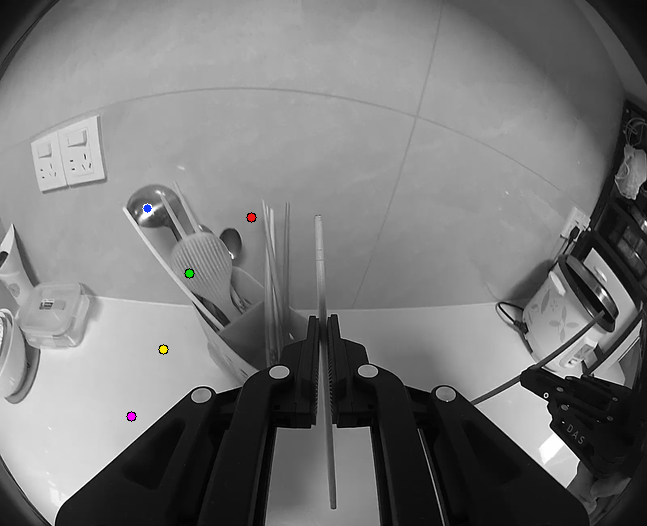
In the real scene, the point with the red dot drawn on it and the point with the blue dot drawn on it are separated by 13.3 cm, point to point.
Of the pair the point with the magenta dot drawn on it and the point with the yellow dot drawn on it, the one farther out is the point with the yellow dot drawn on it.
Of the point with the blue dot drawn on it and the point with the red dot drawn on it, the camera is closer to the point with the blue dot drawn on it.
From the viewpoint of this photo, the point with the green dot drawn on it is 24.0 cm away.
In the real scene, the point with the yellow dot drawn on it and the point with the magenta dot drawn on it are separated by 12.7 cm, point to point.
